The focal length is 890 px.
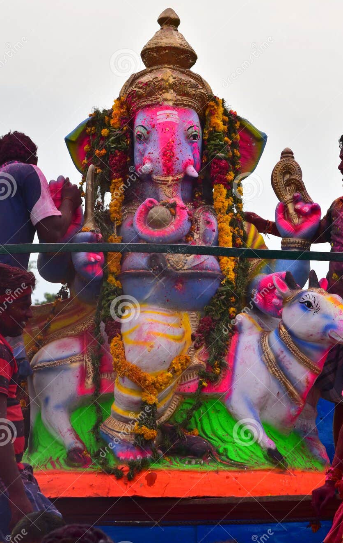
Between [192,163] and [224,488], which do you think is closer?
[224,488]

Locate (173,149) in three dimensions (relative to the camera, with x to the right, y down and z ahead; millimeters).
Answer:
(14, -917, 6667)

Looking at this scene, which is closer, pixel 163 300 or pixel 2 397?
pixel 2 397

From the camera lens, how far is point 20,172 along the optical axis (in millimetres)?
5472

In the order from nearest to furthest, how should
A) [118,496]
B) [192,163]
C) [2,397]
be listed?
[2,397] → [118,496] → [192,163]

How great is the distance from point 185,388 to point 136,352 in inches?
16.0

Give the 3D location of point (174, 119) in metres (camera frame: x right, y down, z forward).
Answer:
(0.02, -1.14, 6.70)

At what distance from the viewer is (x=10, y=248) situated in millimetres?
4231

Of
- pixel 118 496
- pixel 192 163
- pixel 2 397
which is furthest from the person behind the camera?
pixel 192 163

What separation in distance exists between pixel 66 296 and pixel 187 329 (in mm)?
887

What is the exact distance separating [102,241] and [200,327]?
1030 millimetres

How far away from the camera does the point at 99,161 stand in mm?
6924

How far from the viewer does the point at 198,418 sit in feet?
19.3

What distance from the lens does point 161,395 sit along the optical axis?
19.3 ft

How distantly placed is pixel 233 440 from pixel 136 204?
197 centimetres

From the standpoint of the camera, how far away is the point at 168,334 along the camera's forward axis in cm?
598

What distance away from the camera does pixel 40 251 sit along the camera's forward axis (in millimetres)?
4194

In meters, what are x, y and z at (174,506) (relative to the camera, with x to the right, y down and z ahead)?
(0.02, 1.41, 5.34)

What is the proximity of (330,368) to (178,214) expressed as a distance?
5.17 feet

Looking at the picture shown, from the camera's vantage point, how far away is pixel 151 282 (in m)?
6.21

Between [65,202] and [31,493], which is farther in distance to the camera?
[65,202]

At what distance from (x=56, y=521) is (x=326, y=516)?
1.72 meters

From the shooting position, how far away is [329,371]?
573 centimetres
